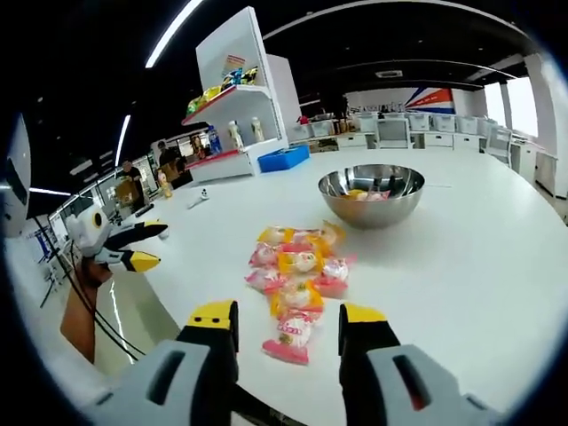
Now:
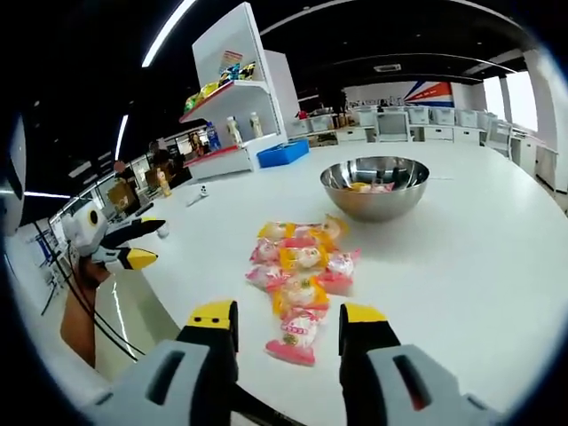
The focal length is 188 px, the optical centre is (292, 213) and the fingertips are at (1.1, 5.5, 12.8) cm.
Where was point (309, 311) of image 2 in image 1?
[304, 312]
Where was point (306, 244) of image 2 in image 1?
[303, 249]
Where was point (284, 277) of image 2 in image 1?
[281, 280]
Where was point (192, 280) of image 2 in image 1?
[192, 283]
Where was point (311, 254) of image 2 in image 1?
[308, 258]
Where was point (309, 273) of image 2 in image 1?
[305, 277]
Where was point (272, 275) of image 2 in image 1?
[270, 278]
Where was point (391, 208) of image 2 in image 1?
[387, 215]
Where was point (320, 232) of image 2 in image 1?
[317, 237]
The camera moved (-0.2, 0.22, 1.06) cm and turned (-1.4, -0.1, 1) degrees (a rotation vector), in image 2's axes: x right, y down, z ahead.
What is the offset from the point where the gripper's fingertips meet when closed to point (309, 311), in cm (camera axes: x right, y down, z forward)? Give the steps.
In image 1: (304, 312)
Lens distortion: small
With the camera's turn undone = (304, 312) rotated by (1.4, 0.1, -1) degrees = (306, 306)
Parallax in y = 306 − 311 = -5 px, too small to triangulate
Depth by eye ≈ 17.4 cm
Right of the camera ≈ 1.7 cm
Down from the camera ≈ 10.0 cm
From the fingertips = (right, down, depth) − fingertips = (1.7, 10.0, 17.4) − (1.1, 5.5, 12.8) = (0.6, 4.5, 4.6) cm
Is that point where the fingertips would close? no
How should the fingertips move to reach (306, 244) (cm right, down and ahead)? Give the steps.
In image 1: (303, 249)
Lens distortion: small
With the camera's turn undone = (303, 249) rotated by (1.4, 0.1, -1) degrees = (304, 244)
Parallax in x = 304 − 306 = -2 px, too small to triangulate
Depth by eye ≈ 28.5 cm
Right of the camera = (x − centre x) × depth / focal length = (306 − 292) × 28.5 / 188 = 2.1 cm
Down from the camera = (y − centre y) × depth / focal length = (244 − 213) × 28.5 / 188 = 4.7 cm
From the fingertips = (right, down, depth) − fingertips = (2.1, 4.7, 28.5) − (1.1, 5.5, 12.8) = (1.0, -0.8, 15.7) cm
Is that point where the fingertips would close? no
